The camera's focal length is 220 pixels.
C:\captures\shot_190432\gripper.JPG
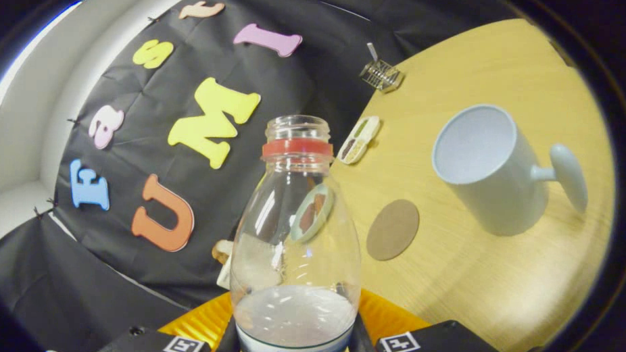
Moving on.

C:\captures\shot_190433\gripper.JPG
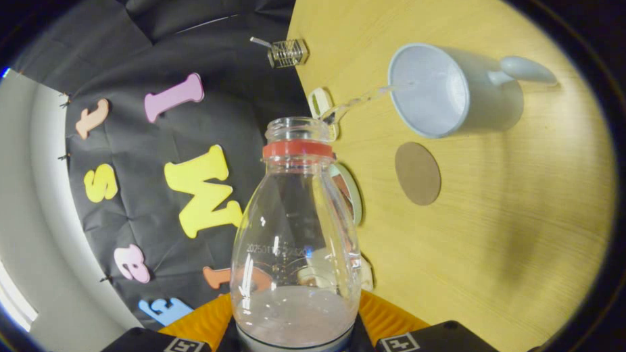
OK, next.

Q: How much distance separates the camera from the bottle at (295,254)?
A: 7.5 cm
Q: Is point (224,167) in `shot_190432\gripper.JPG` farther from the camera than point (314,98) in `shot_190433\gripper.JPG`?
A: yes
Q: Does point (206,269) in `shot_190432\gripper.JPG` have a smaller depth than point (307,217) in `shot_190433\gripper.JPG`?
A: no
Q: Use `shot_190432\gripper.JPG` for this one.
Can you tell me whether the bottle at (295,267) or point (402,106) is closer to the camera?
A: the bottle at (295,267)
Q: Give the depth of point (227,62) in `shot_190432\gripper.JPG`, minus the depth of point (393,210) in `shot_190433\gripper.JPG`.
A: 38.2 cm
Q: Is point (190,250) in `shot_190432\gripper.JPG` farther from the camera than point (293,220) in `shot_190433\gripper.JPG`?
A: yes
